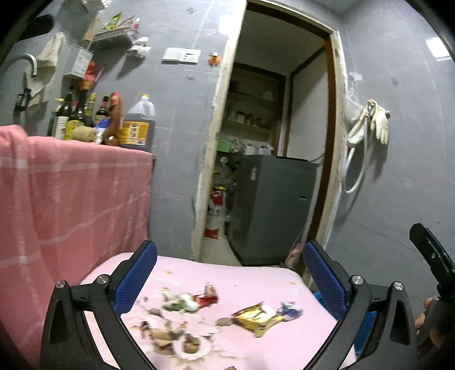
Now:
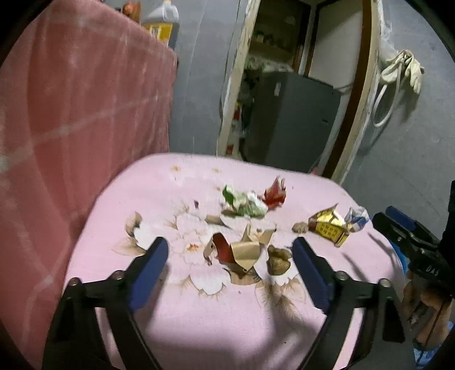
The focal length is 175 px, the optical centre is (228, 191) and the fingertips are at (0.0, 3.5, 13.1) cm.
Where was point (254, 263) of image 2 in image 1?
[173, 343]
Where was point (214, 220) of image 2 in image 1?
[155, 311]
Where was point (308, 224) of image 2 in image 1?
[231, 319]
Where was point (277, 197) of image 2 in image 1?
[209, 297]
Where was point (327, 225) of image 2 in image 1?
[247, 321]
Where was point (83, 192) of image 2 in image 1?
[71, 277]
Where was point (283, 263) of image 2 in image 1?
[191, 346]
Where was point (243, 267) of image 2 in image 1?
[159, 344]
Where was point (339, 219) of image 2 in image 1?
[268, 312]
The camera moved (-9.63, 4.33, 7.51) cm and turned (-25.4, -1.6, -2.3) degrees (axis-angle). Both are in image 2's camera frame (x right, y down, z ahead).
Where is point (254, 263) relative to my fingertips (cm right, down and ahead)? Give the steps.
Same point in image 1: (173, 343)
Lens distortion: too large to triangulate
Estimated depth: about 13.6 cm
Right of the camera: about 2.2 cm
Down from the camera: about 6.0 cm
From the fingertips = (right, down, depth) - fingertips = (2.2, 6.0, 13.6) - (0.0, 3.5, 13.1) = (2.2, 2.5, 0.5) cm
Between the fingers? no
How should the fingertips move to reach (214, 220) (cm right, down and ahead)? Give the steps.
Same point in image 1: (155, 311)
Lens distortion: too large to triangulate
Estimated depth: about 19.4 cm
Right of the camera = (x - centre x) * depth / focal length = (214 - 228) * 19.4 / 175 = -1.6 cm
Down from the camera = (y - centre y) * depth / focal length = (220 - 191) * 19.4 / 175 = 3.2 cm
From the fingertips = (right, down, depth) - fingertips = (-1.6, 3.2, 19.4) - (0.0, 3.5, 13.1) = (-1.6, -0.3, 6.3) cm
Between the fingers? no
